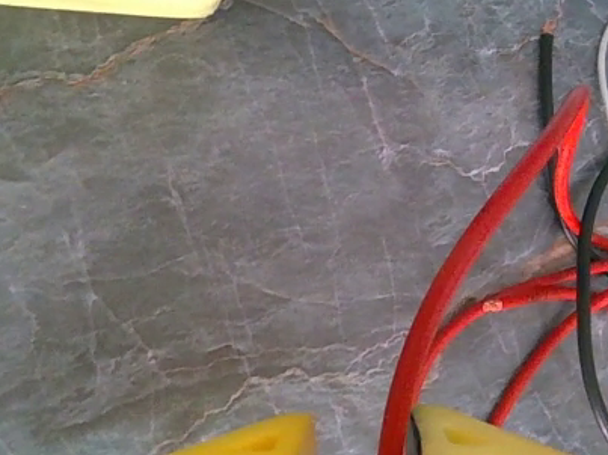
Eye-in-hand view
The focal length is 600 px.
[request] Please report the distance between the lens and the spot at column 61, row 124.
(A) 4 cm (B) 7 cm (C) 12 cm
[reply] C
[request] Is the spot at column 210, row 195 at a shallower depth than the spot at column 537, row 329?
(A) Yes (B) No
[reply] A
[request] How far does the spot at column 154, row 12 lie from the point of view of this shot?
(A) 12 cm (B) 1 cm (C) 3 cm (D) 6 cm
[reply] A
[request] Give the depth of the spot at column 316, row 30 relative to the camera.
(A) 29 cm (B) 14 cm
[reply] B
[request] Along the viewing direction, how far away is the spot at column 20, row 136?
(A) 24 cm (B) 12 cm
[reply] B
